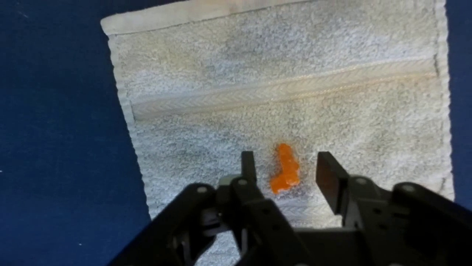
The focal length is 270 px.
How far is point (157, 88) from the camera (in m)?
0.200
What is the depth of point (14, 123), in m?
0.213
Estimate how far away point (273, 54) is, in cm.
19.3
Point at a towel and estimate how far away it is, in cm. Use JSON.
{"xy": [251, 75], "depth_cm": 19.4}
